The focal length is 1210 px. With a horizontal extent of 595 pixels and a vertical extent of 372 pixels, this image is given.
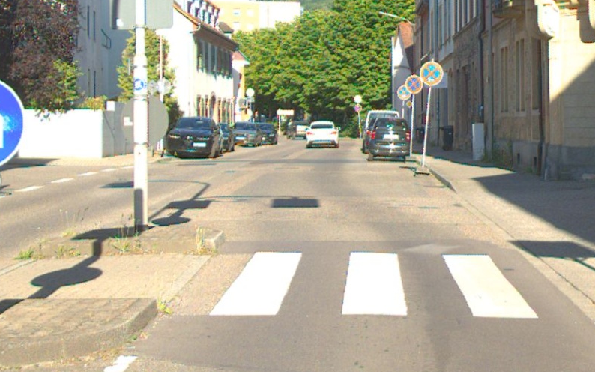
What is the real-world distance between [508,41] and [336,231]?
65.5 ft

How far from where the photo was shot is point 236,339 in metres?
8.56

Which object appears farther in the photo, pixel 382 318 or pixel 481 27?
pixel 481 27

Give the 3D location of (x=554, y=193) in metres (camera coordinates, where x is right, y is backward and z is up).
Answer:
(4.81, -22.31, -0.15)

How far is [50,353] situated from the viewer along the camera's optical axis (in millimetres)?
7685

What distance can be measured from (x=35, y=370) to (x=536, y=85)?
23747 mm

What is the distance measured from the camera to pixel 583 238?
586 inches

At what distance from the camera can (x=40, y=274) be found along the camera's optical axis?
481 inches

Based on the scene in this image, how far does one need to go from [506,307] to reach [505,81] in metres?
26.6

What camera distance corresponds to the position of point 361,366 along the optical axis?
7506 mm

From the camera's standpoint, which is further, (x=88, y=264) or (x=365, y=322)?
(x=88, y=264)

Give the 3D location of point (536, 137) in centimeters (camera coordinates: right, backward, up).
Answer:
(595, -2973, 113)

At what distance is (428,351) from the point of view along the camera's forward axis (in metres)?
7.93

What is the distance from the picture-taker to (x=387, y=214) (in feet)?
62.4

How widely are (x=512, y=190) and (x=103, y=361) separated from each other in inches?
678

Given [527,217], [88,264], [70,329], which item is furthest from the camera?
[527,217]

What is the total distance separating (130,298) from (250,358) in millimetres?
2745

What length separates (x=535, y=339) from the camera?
8433mm

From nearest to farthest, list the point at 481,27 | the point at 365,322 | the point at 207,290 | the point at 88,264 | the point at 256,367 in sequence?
the point at 256,367 → the point at 365,322 → the point at 207,290 → the point at 88,264 → the point at 481,27

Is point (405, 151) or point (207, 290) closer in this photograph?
point (207, 290)

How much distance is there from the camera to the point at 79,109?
4580cm

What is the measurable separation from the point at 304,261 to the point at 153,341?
14.5 ft

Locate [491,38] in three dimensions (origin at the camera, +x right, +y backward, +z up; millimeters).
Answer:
(6077, -37312, 4383)
